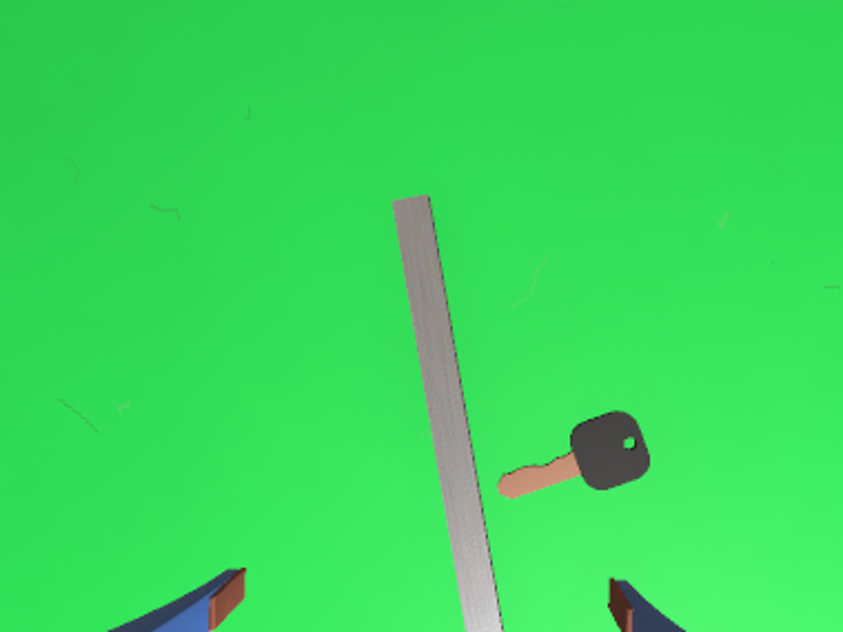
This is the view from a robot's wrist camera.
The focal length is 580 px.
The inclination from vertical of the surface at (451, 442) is 90 deg.
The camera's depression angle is 81 deg.
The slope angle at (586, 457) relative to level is 2 deg.
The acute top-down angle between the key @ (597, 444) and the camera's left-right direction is 20 deg.
